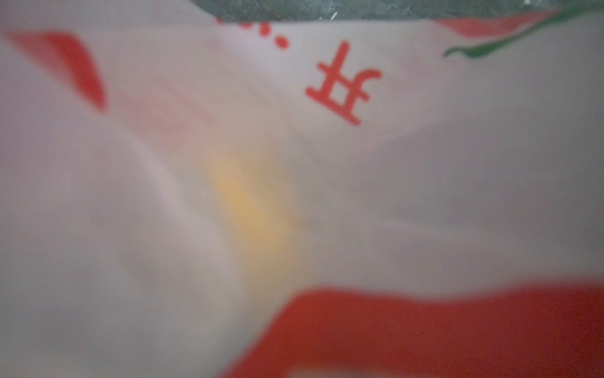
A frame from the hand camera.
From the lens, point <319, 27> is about 12 cm away.
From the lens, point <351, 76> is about 11 cm away.
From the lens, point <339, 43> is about 12 cm away.
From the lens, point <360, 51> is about 12 cm away.
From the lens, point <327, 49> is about 12 cm away.
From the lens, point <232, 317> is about 12 cm away.
